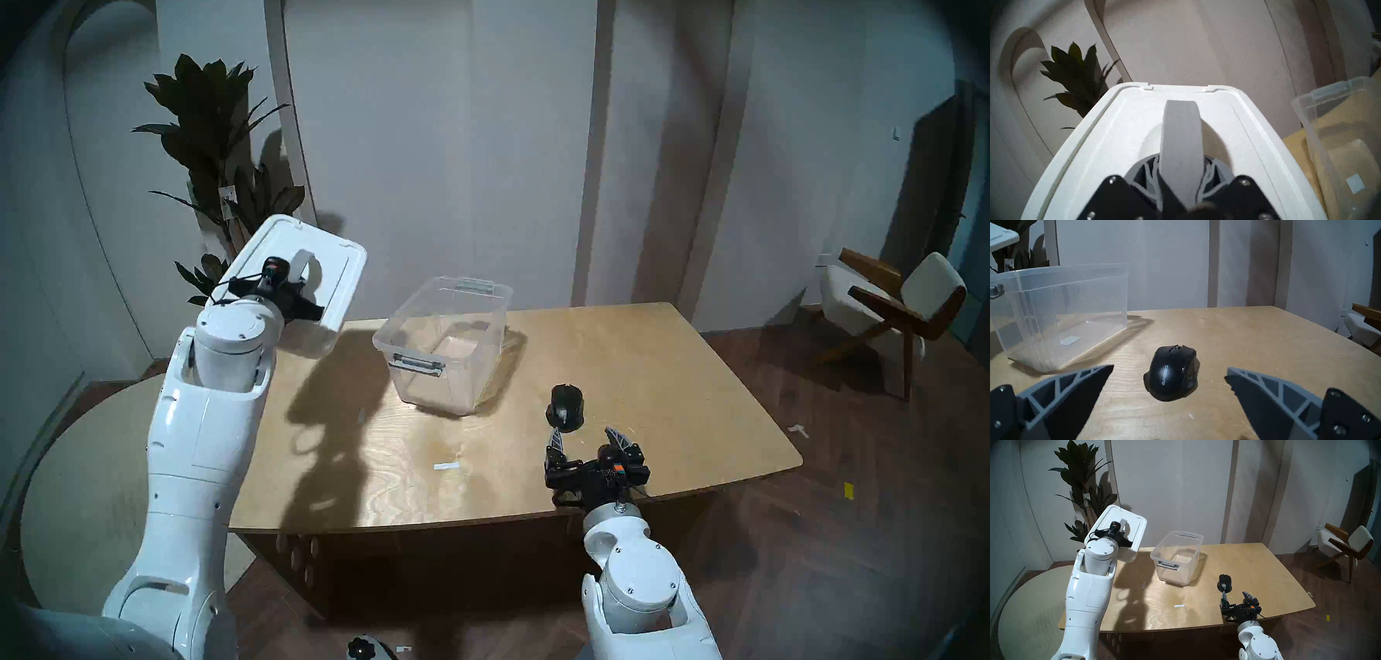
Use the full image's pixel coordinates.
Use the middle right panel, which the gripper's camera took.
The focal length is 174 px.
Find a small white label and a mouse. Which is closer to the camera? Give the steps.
Small white label: pixel (1069, 340), depth ~ 28.8 cm
Mouse: pixel (1171, 371), depth ~ 22.3 cm
Depths: 22.3 < 28.8
Closer: mouse
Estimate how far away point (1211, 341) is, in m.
0.36
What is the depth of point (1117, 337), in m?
0.40
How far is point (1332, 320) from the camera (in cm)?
173.6
